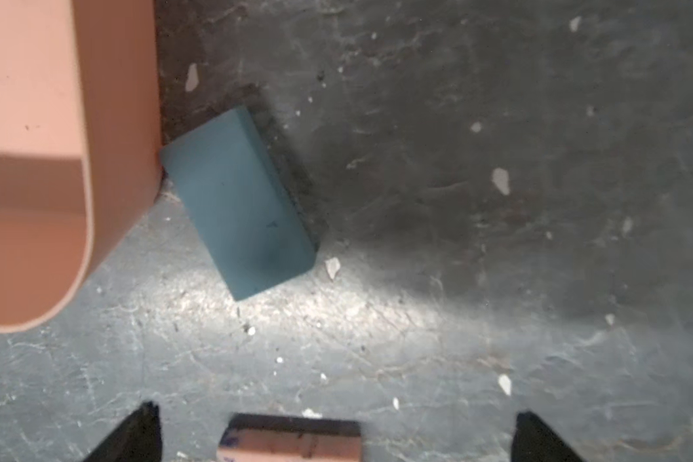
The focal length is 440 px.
**Question:** If the two vertical halves of the frame changed places, would the teal eraser be found to the left of the centre line?
**Answer:** no

**Question:** If the photo were mistakenly rotated 180 degrees and then flipped top-to-bottom, which side of centre would the teal eraser be on, left or right?
**Answer:** right

